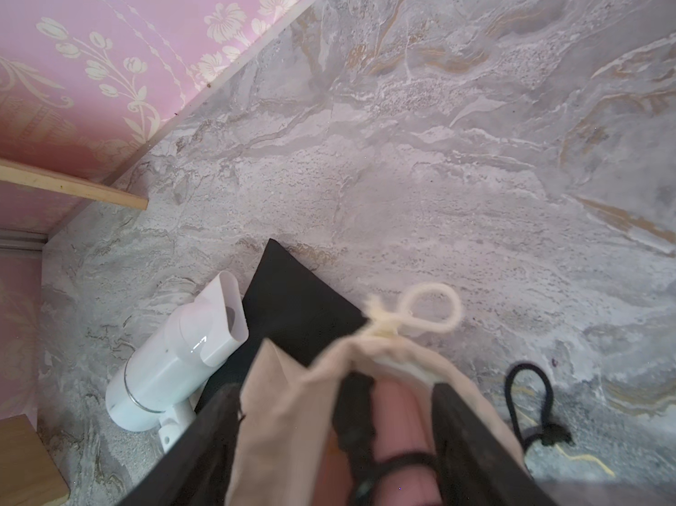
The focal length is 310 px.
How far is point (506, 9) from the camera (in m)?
0.227
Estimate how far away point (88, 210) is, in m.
0.516
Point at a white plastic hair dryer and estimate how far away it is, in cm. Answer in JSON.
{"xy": [186, 349], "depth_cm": 25.7}
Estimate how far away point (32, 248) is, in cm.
60.3
